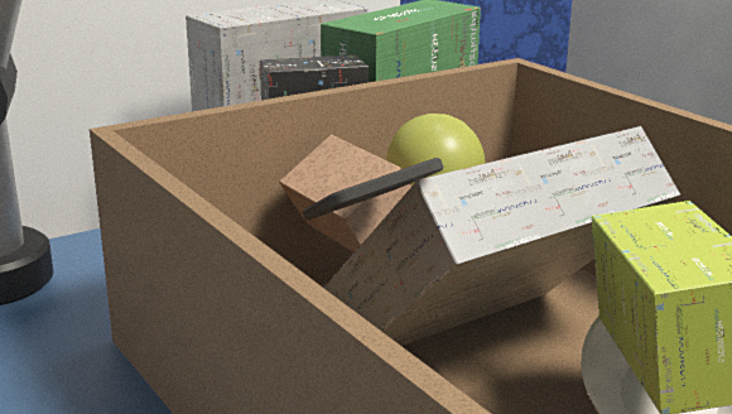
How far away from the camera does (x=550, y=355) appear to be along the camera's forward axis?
0.72 metres

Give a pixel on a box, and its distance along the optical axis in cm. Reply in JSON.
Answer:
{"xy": [495, 234], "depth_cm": 58.0}

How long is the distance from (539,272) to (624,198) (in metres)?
0.09

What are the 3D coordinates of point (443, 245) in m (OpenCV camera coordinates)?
(0.046, 0.023, 0.566)

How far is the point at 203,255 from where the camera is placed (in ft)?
1.79

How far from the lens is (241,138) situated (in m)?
0.73

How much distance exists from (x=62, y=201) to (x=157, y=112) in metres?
0.13

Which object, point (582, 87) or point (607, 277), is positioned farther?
point (582, 87)

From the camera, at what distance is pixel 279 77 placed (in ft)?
2.58

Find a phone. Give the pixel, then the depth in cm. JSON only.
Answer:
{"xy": [372, 188], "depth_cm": 53.3}

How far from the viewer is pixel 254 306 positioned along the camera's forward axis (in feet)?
1.64

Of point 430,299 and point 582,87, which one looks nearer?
point 430,299

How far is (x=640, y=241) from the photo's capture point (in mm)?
560

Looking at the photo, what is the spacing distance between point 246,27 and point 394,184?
372mm

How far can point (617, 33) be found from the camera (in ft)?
3.69

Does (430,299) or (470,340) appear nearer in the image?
(430,299)

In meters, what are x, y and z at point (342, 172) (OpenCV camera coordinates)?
(-0.017, -0.026, 0.718)

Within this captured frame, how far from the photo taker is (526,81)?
2.823ft

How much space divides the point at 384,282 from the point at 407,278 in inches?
1.13
